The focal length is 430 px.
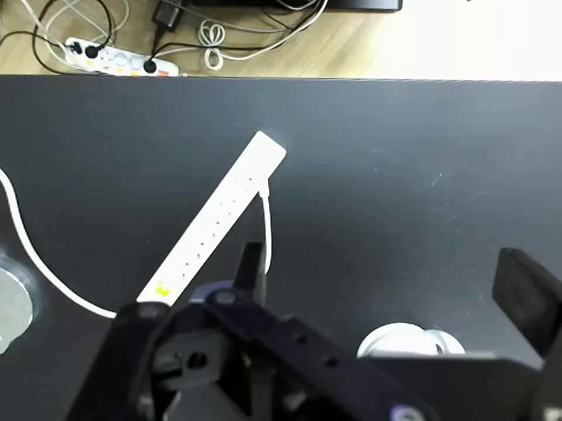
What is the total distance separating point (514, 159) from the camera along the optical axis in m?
0.628

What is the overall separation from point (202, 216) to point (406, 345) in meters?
0.374

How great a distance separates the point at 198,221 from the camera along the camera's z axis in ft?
2.152

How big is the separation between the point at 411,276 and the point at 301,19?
827 millimetres

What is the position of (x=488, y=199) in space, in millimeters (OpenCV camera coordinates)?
(320, -17, 647)

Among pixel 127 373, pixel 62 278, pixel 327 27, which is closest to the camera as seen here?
pixel 127 373

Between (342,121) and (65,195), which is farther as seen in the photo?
(65,195)

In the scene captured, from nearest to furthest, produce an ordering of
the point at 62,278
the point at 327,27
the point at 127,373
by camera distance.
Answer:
1. the point at 127,373
2. the point at 62,278
3. the point at 327,27

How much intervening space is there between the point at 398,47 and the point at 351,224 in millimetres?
779

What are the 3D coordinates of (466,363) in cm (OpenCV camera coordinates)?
(4.1, 3.4, 9.3)

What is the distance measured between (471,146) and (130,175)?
507 millimetres

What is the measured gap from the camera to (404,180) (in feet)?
2.102

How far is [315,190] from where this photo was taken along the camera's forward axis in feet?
2.128

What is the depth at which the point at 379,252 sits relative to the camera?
26.69 inches

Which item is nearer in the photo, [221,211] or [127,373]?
[127,373]

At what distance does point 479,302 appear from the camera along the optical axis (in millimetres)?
701

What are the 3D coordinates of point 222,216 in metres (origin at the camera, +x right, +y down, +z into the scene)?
(-0.088, 0.009, 0.654)

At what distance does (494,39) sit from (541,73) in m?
0.173

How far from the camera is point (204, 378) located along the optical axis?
0.117 meters

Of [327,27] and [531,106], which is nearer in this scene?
[531,106]

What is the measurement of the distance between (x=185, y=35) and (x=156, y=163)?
2.089 ft

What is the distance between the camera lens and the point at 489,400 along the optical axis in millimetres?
82

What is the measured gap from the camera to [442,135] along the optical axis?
0.619 m
